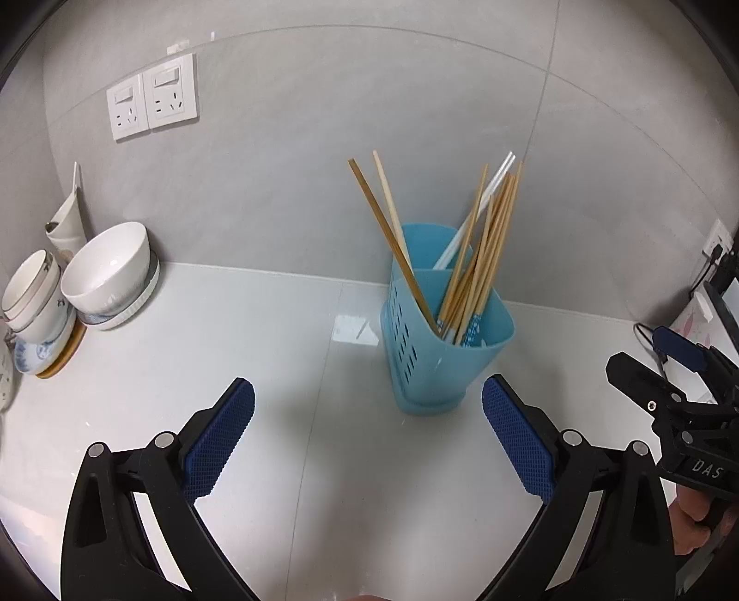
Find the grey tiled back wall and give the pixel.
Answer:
(323, 138)

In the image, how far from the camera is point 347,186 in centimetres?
30.6

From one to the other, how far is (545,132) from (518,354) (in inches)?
11.22

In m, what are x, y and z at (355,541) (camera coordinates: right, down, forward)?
(-0.010, 0.214, 0.190)

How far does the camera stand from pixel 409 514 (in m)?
0.211

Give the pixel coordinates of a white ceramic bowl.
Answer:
(110, 273)

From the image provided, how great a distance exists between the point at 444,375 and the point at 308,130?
27.4 cm

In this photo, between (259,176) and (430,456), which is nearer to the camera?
(430,456)

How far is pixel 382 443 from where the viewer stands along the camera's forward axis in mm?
261

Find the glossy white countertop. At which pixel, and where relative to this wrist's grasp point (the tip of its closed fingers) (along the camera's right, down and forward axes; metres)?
[184, 370], offset (-0.220, 0.045, 0.156)

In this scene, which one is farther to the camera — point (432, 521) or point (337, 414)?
point (337, 414)

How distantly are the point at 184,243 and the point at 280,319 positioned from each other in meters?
0.212

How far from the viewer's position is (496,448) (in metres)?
0.260

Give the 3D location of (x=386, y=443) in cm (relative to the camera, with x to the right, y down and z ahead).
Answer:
(1.9, 14.0, 26.2)

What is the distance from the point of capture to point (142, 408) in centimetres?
24.0

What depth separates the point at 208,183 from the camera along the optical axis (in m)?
0.304

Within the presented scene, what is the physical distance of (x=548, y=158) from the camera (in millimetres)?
245

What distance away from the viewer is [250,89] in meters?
0.220

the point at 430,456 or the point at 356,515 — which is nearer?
the point at 356,515

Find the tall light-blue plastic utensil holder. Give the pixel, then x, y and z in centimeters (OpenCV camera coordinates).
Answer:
(443, 323), at (7.0, 1.9, 25.6)

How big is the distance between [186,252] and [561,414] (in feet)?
1.969
